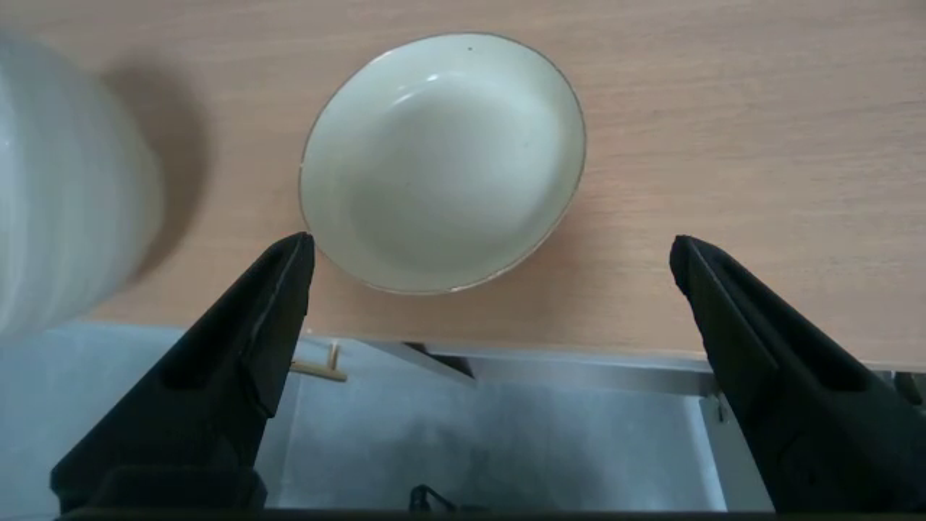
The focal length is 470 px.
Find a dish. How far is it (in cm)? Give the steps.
Position in the image: (443, 164)
Endpoints: (301, 164), (583, 164)
Size in the image = 583 - 301 = 282 px
True size ~ 14.2 cm
Depth = focal length * true size / size in the image = 470 * 14.2 / 282 = 23.7 cm
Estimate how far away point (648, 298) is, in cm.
19.6
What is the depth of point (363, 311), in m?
0.233
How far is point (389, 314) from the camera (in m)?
0.230
